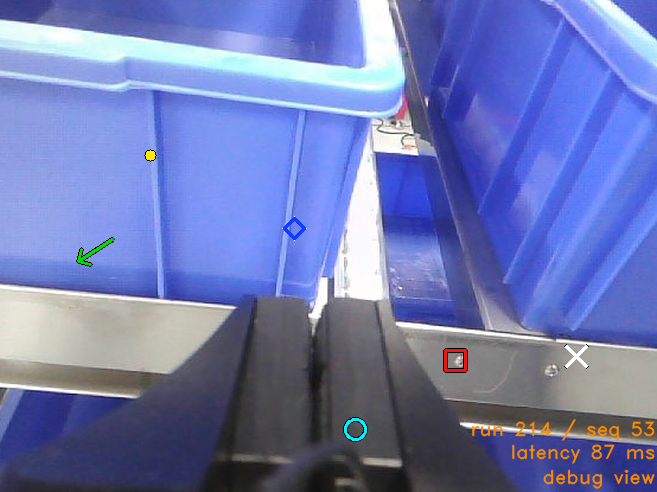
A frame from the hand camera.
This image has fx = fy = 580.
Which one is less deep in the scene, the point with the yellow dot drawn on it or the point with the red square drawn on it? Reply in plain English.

Pretty sure it's the point with the yellow dot drawn on it.

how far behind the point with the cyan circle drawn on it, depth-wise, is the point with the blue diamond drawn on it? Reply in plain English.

The point with the blue diamond drawn on it sits 23.3 centimetres further back.

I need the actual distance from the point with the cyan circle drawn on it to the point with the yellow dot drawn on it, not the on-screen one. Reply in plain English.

Estimated: 22.2 centimetres.

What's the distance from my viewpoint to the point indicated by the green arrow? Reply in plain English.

Looks like 32.3 centimetres.

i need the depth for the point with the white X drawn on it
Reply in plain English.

The point with the white X drawn on it sits about 36.5 centimetres away.

